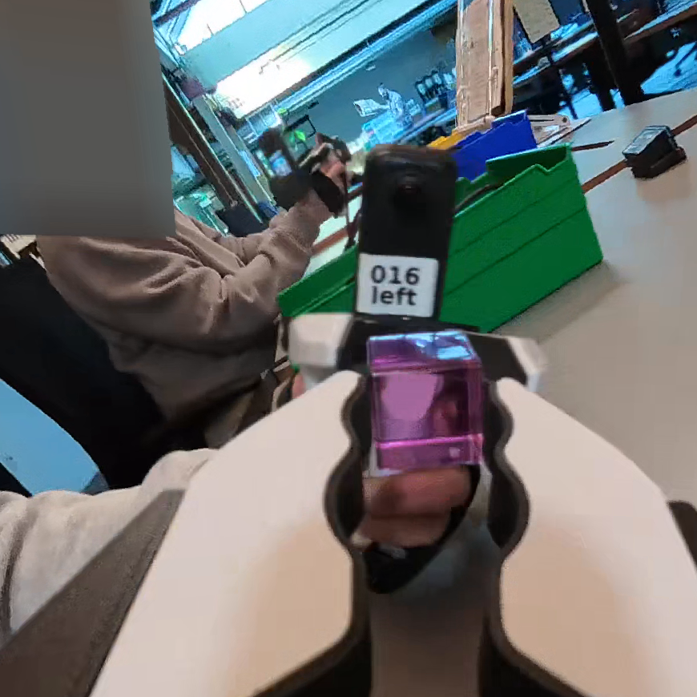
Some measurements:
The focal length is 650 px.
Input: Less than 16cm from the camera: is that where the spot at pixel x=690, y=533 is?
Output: Yep
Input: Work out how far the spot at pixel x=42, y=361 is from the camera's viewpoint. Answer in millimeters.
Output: 1257mm
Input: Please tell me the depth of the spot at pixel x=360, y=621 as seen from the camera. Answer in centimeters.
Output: 7.2cm
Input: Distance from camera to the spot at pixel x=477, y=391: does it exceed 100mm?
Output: Yep
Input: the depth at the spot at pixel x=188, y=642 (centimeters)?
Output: 7.2cm
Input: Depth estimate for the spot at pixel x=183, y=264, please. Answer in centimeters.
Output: 117.3cm
